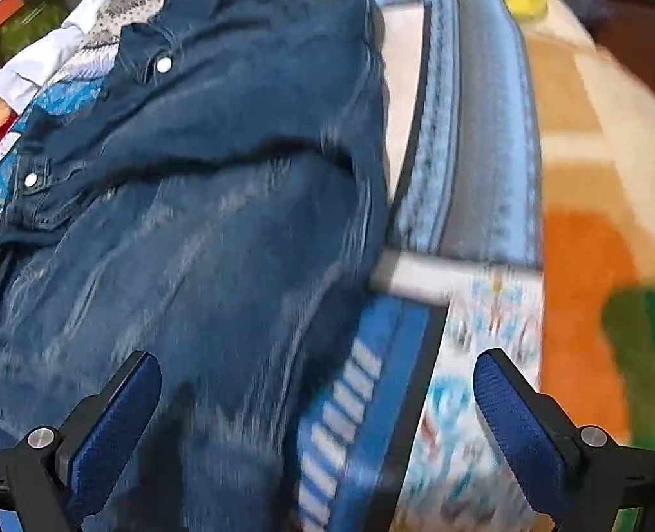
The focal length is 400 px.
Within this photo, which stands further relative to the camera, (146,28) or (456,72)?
(146,28)

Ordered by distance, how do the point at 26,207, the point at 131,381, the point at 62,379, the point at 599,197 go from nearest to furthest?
1. the point at 131,381
2. the point at 62,379
3. the point at 599,197
4. the point at 26,207

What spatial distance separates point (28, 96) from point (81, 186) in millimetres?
448

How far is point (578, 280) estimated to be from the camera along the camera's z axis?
180mm

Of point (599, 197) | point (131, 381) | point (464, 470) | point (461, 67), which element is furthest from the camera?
point (461, 67)

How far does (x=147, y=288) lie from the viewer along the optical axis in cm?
18.1

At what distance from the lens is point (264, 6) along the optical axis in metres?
0.334

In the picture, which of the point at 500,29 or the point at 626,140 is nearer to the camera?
the point at 626,140

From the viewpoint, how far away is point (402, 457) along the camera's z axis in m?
0.123

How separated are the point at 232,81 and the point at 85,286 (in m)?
0.191

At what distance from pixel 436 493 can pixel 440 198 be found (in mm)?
157

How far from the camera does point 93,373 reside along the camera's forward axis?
141 mm

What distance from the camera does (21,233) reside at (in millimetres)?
361

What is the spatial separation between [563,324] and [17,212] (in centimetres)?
52.3

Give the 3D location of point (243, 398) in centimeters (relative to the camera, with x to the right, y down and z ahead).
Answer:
(-2.8, 4.5, 12.7)

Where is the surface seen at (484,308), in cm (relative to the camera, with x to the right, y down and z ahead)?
(7.0, 1.9, 16.7)

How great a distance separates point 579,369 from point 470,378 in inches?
2.12

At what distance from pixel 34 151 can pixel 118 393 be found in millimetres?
490

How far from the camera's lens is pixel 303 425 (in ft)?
0.420

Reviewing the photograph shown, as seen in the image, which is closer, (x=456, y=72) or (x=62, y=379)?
(x=62, y=379)

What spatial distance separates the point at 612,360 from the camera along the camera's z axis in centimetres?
14.4

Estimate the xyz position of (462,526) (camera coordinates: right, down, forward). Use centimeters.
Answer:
(4.6, 8.9, 10.8)

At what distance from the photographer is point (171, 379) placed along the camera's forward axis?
13.2 cm
